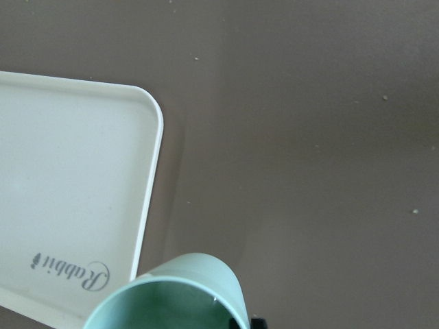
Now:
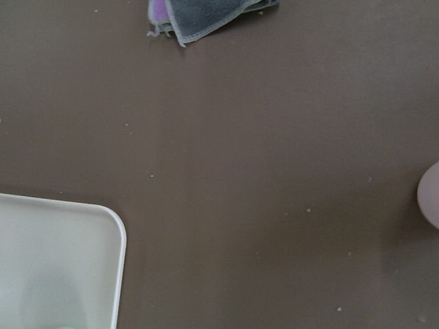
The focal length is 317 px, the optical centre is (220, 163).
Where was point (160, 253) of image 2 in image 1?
[199, 145]
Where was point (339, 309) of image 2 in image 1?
[415, 211]
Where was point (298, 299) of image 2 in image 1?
[362, 199]
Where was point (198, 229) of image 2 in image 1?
[247, 119]
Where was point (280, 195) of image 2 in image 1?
[351, 80]
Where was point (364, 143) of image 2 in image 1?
out of view
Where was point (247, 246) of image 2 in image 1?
[305, 138]
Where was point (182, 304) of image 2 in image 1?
[220, 201]
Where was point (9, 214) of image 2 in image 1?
[32, 101]
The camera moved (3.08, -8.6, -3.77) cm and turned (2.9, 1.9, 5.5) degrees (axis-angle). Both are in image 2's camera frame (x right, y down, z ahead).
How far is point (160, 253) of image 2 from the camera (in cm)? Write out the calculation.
Same point in image 1: (199, 145)
Lens distortion: small
Corrected for the turn = (199, 145) rotated by (-2.9, -1.9, -5.5) degrees = (188, 164)
Disparity in y = 164 - 253 = -89 px
Pixels from centre = 164 - 163 = 1 px
Depth = (focal length * move down - pixels from centre * move ahead) / disparity = (317 * (-8.6) - 1 * (-3.77)) / (-89) = (-2726.2 - (-3.77)) / (-89) = -2722.43 / (-89) = 30.6 cm
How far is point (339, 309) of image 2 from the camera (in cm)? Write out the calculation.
Same point in image 1: (415, 211)
Lens distortion: small
Corrected for the turn = (415, 211) rotated by (-2.9, -1.9, -5.5) degrees = (407, 208)
Disparity in y = 208 - 309 = -101 px
Pixels from centre = 208 - 163 = 45 px
Depth = (focal length * move down - pixels from centre * move ahead) / disparity = (317 * (-8.6) - 45 * (-3.77)) / (-101) = (-2726.2 - (-169.65)) / (-101) = -2556.55 / (-101) = 25.3 cm
